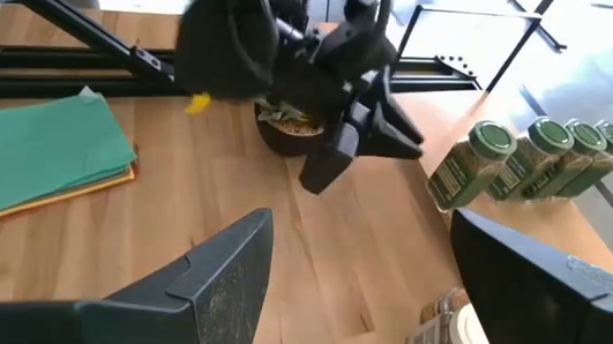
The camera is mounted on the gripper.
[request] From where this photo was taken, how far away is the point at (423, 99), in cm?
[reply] 54 centimeters
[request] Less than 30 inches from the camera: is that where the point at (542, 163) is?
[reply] Yes
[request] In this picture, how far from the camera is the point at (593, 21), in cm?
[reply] 305 centimeters
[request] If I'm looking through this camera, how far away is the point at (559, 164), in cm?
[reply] 39 centimeters
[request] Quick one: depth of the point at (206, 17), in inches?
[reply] 8 inches
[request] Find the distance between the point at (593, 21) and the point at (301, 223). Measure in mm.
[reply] 3893 millimeters
